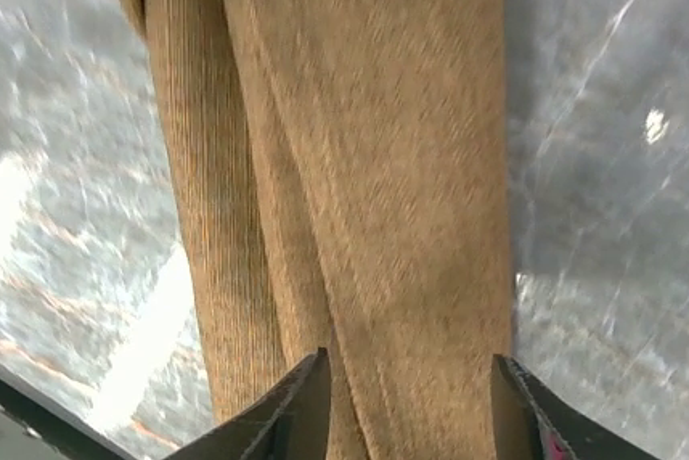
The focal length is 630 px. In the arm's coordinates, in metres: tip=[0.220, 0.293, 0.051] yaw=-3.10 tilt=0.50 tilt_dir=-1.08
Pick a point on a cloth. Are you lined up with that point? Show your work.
Cloth: pixel (322, 29)
Going straight down, the gripper lands at: (424, 336)
Gap right in the picture ≈ -0.024 m
Gap up in the picture ≈ 0.074 m
Picture right, in the arm's axes = (cos(yaw), sin(yaw)) = (cos(-3.10), sin(-3.10)) = (-0.999, -0.042)
Picture up, in the arm's axes = (-sin(yaw), cos(yaw)) = (0.042, -0.999)
Move = gap right × picture right + gap up × picture up = -0.024 × (-0.999, -0.042) + 0.074 × (0.042, -0.999) = (0.027, -0.073) m
Goal = tip + move = (0.220, 0.293) + (0.027, -0.073) = (0.247, 0.220) m
Distance to move = √(0.027² + (-0.073)²) = 0.078 m
Lined up (within 0.02 m)? 0.078 ≥ 0.02, so no
